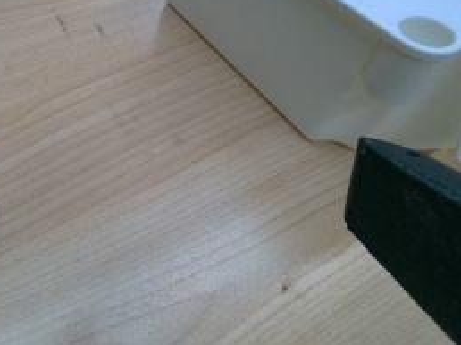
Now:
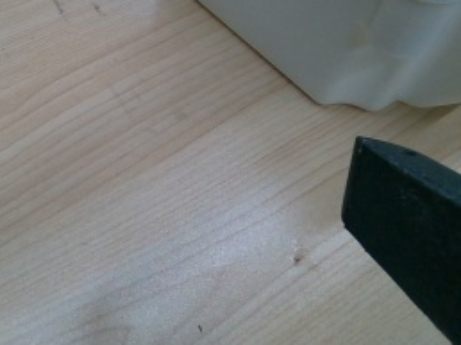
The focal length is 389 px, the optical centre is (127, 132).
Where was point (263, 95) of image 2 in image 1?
[257, 127]
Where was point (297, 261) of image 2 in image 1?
[284, 290]
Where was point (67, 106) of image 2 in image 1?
[66, 123]
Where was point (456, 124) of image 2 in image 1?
hidden
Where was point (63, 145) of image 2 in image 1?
[61, 161]
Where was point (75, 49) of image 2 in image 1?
[77, 67]
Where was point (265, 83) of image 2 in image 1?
[259, 115]
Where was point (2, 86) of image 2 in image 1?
[2, 98]
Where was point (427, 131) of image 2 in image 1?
hidden
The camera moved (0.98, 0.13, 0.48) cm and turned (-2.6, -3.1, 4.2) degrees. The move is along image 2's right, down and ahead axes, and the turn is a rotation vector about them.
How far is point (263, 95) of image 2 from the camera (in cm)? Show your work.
In image 1: (257, 127)
Lens distortion: small
Without the rotation = (257, 127) rotated by (2.6, 3.1, -4.2) degrees = (280, 99)
Parallax in x = 280 - 263 = 17 px
Pixels from centre = 280 - 127 = 153 px
Depth = (focal length × move right - pixels from centre × move ahead) / parallax = (389 × 0.98 - 153 × 0.48) / 17 = (381.22 - 73.44) / 17 = 307.78 / 17 = 18.1 cm
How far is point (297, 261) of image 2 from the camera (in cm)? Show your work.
In image 1: (284, 290)
Lens distortion: small
Without the rotation = (284, 290) rotated by (2.6, 3.1, -4.2) degrees = (317, 261)
Parallax in x = 317 - 297 = 20 px
Pixels from centre = 317 - 127 = 190 px
Depth = (focal length × move right - pixels from centre × move ahead) / parallax = (389 × 0.98 - 190 × 0.48) / 20 = (381.22 - 91.2) / 20 = 290.02 / 20 = 14.5 cm
